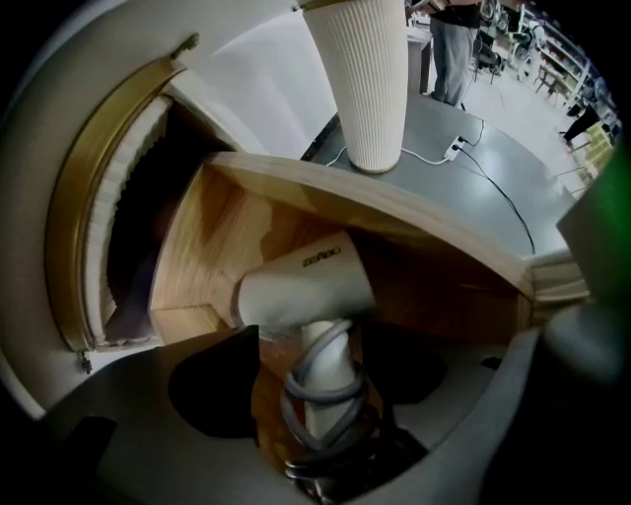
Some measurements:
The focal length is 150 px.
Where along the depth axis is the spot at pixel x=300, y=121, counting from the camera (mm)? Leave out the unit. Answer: 524
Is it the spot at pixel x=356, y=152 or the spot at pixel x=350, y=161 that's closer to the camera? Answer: spot at pixel x=356, y=152
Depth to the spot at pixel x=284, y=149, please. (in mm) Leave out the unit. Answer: 553
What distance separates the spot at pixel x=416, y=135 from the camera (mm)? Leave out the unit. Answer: 541
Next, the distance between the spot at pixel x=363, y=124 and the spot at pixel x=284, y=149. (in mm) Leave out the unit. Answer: 333
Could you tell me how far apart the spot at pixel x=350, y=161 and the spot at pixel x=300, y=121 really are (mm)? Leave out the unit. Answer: 287
